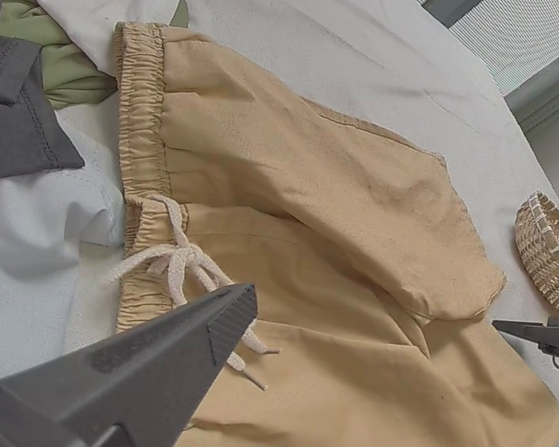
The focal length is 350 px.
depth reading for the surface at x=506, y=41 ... 121 cm
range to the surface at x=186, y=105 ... 22 cm
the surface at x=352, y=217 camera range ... 26 cm
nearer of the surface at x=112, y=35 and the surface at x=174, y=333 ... the surface at x=174, y=333
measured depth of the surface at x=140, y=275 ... 21 cm
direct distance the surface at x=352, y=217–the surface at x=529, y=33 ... 162 cm
